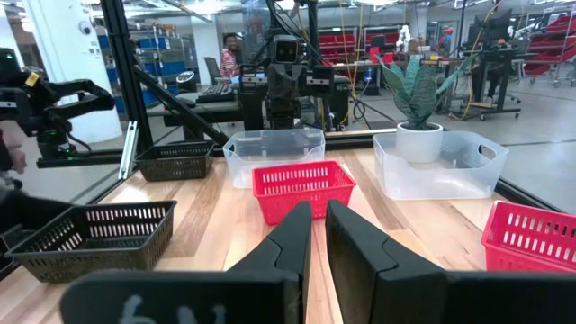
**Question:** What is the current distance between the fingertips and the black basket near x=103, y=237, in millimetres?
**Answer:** Approximately 436 millimetres

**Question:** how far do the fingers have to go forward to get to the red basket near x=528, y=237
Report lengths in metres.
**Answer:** Approximately 0.214 metres

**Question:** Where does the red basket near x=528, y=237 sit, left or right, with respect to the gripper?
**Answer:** Right

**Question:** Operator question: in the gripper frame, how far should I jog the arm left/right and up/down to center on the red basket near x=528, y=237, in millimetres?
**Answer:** Right: 297 millimetres, down: 161 millimetres

